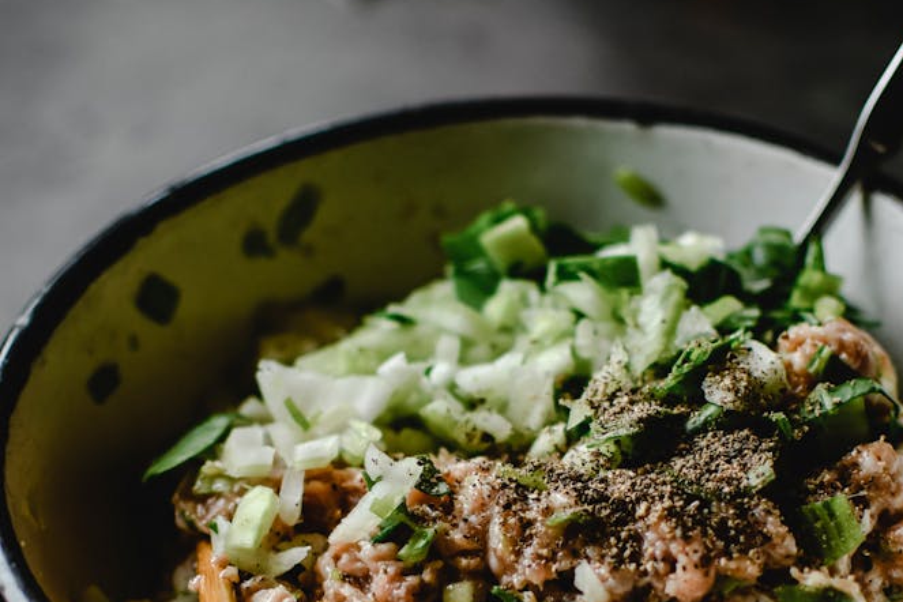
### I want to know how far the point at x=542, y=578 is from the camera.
0.333 m

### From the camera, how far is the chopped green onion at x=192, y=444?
0.374 m

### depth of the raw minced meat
0.332 m

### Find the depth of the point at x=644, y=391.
0.352 m

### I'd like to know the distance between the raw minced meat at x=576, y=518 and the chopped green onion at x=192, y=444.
0.082 m

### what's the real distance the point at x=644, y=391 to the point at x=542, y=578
0.042 m

